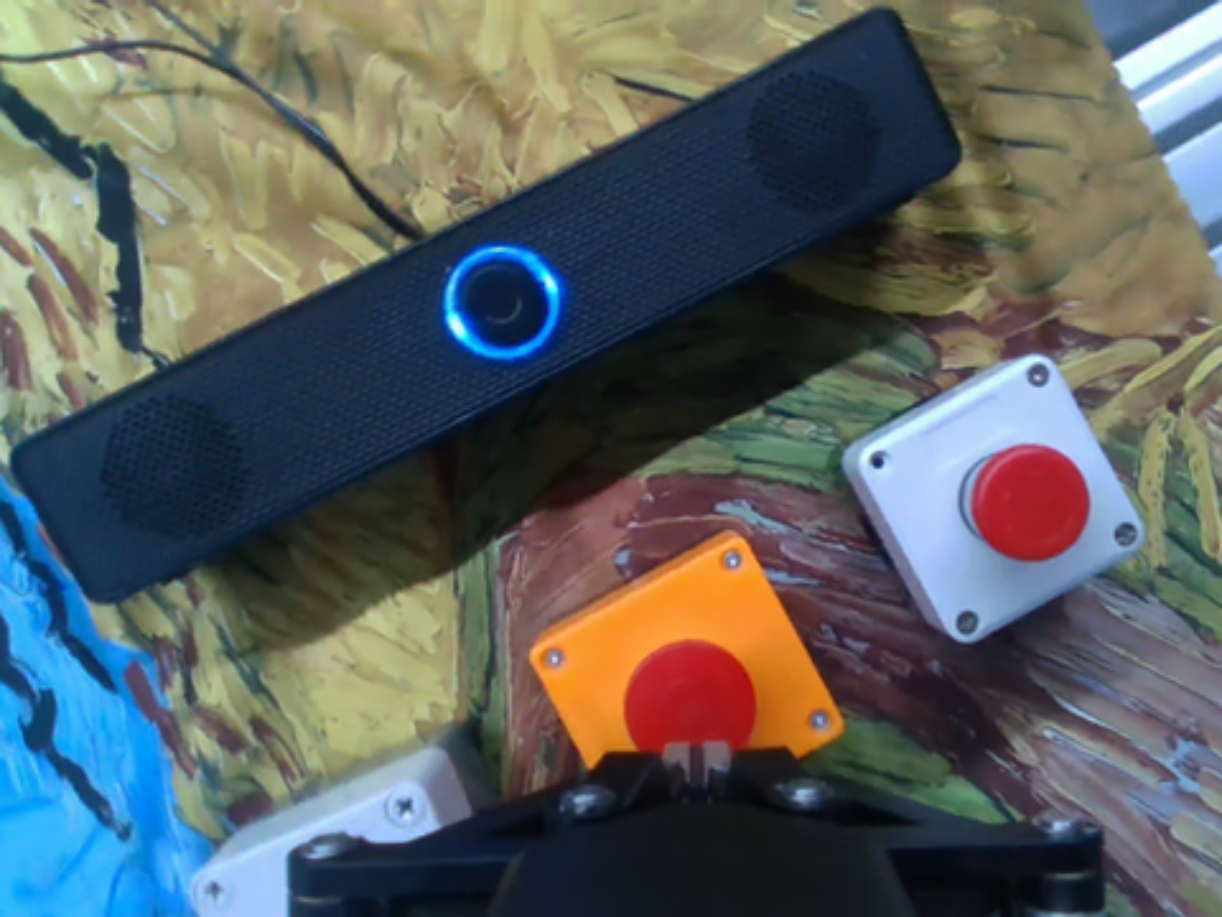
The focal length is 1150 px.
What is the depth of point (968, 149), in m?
0.430
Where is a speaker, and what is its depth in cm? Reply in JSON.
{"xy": [344, 380], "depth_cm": 36.5}
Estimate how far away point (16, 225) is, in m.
0.411
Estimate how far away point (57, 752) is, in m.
0.412
